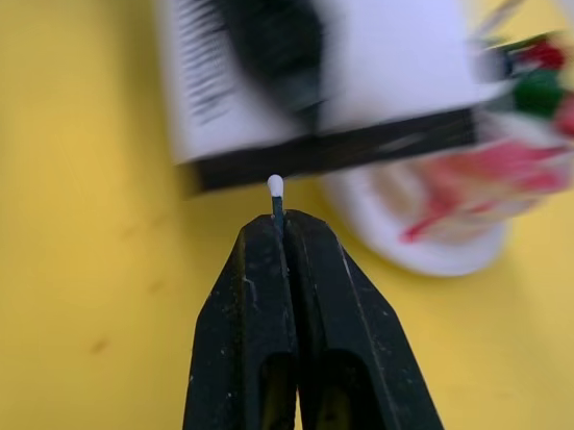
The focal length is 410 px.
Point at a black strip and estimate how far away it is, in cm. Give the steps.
Position in the image: (330, 154)
Endpoints: (189, 177), (484, 123)
Size in the image = √((484 − 189)² + (177 − 123)²) = 300 px
Actual size ≈ 8.2 cm
Distance from the camera = focal length × actual size ÷ size in the image = 410 × 8.2 ÷ 300 = 11.2 cm
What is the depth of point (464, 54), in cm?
10.9
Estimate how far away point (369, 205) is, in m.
0.196
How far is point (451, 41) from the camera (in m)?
0.110
